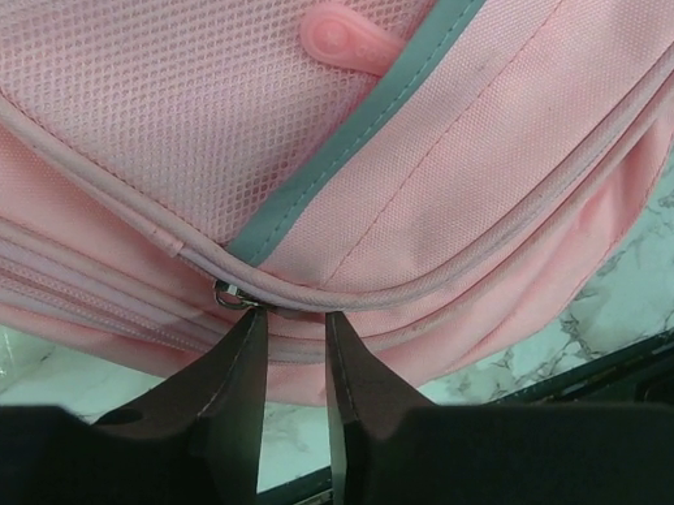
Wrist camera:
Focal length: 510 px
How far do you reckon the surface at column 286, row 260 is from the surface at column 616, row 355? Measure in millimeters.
About 382mm
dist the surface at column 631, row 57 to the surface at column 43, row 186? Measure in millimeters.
About 160mm
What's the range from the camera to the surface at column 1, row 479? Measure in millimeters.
About 31mm
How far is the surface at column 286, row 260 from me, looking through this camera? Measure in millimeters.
About 133mm
